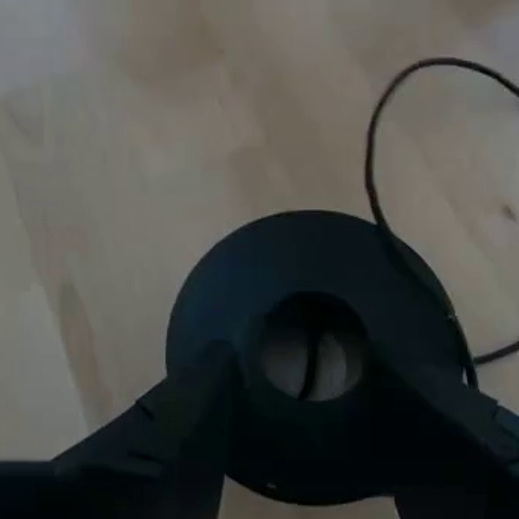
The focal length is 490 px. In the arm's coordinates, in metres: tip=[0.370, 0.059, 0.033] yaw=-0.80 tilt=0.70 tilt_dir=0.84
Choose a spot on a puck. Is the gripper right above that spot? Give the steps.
Puck: pixel (310, 342)
Spot straight below the gripper: (296, 378)
Gap right in the picture ≈ 0.004 m
Gap up in the picture ≈ 0.010 m
Picture right, in the arm's axes = (cos(yaw), sin(yaw)) = (cos(-0.80), sin(-0.80)) = (0.697, -0.717)
Picture up, in the arm's axes = (-sin(yaw), cos(yaw)) = (0.717, 0.697)
Move = gap right × picture right + gap up × picture up = 0.004 × (0.697, -0.717) + 0.010 × (0.717, 0.697) = (0.010, 0.004) m
Target = tip + move = (0.370, 0.059) + (0.010, 0.004) = (0.380, 0.063) m
Length of the move = √(0.010² + 0.004²) = 0.011 m
Lined up (within 0.02 m)? 0.011 < 0.02, so yes
